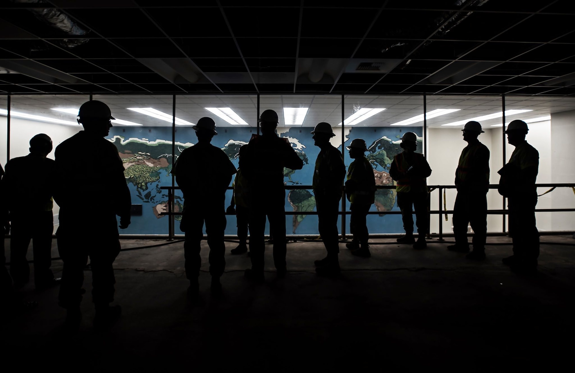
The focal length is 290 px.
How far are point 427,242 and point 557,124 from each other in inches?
231

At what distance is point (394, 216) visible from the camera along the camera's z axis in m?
5.94

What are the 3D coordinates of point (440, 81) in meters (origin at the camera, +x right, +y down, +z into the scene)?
(2.79, -1.92, 5.23)

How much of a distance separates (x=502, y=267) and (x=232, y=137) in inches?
214

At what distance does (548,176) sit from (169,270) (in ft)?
35.8

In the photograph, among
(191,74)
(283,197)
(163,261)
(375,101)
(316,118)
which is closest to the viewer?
(283,197)

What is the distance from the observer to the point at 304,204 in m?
7.66

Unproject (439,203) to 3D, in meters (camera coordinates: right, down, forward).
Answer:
(2.95, 0.33, 5.57)

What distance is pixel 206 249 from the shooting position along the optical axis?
5.00 metres

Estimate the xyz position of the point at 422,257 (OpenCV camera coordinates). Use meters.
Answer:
(2.05, 1.07, 4.35)

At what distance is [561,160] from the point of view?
25.3 ft

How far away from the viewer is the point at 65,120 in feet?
24.8

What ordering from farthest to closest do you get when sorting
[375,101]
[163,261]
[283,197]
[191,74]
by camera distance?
[375,101] > [191,74] > [163,261] > [283,197]

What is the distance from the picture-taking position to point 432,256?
4375mm

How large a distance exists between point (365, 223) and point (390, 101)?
10.4 ft

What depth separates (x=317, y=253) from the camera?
459 cm

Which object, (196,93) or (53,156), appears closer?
(196,93)

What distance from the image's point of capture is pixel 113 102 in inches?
244

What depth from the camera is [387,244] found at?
5.15m

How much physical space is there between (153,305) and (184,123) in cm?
625

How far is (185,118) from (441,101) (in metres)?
6.32

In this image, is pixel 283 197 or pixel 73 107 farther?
pixel 73 107

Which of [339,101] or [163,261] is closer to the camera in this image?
[163,261]
